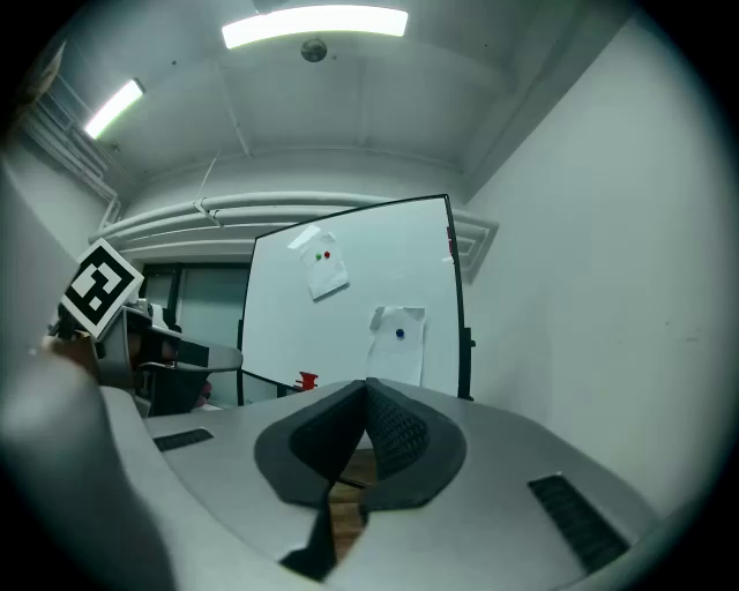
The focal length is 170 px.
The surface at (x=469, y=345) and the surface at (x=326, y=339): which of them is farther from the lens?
The surface at (x=326, y=339)
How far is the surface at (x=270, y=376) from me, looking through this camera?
79.4 cm
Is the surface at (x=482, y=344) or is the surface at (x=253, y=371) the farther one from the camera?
The surface at (x=482, y=344)
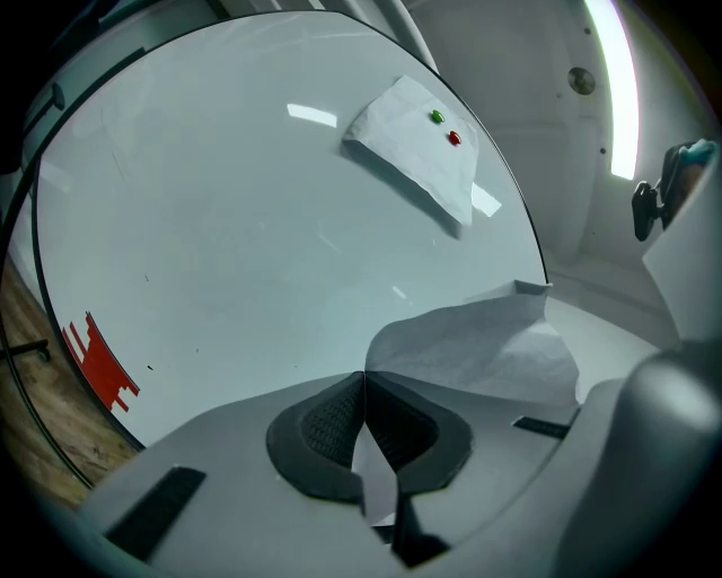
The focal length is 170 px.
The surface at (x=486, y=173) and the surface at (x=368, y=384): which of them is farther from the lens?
The surface at (x=486, y=173)
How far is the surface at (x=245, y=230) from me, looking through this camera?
12.2 cm
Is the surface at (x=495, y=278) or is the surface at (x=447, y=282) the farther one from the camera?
The surface at (x=495, y=278)
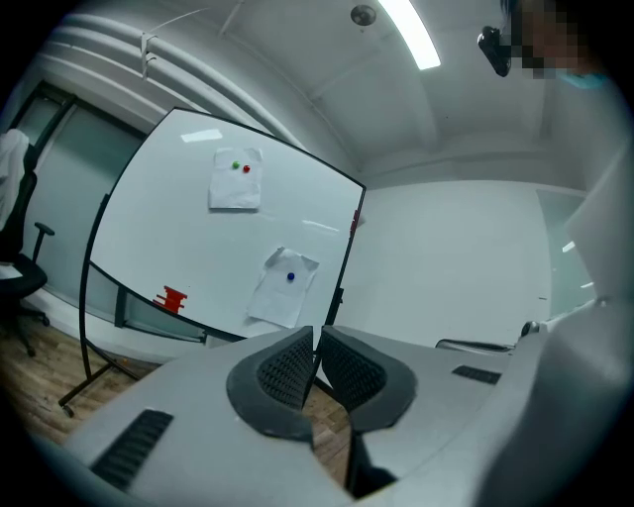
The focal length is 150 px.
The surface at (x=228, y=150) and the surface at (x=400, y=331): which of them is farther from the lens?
The surface at (x=400, y=331)
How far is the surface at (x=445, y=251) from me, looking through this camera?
106.6 cm
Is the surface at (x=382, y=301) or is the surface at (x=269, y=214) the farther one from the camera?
The surface at (x=382, y=301)
